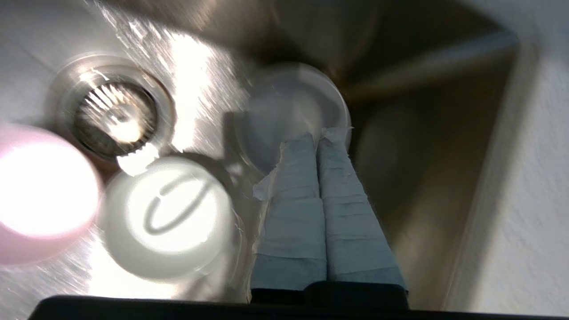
From this vantage point, how far off is the surface at [124, 142]? Tell me briefly. -> Roughly 30.5 cm.
I want to know how far the surface at [90, 131] is from the surface at [250, 154]. Answer in a sentence. -> It's about 17.0 cm.
From this vantage point, how far off is the surface at [250, 154]? Answer in a sentence. -> It's 34.4 cm away.
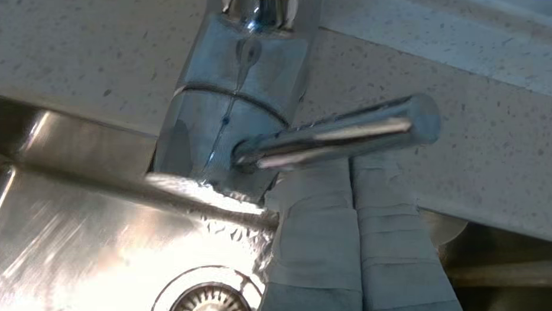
From this vantage point, how far off is the surface at [38, 289]? Tell me briefly. -> Roughly 38.8 cm.
I want to know how far the surface at [38, 289] is from the surface at [401, 86]. Answer in a sentence. -> It's about 38.9 cm.
From this vantage point, how far off is the surface at [194, 213]? Answer in a sentence. -> It's 41.6 cm away.
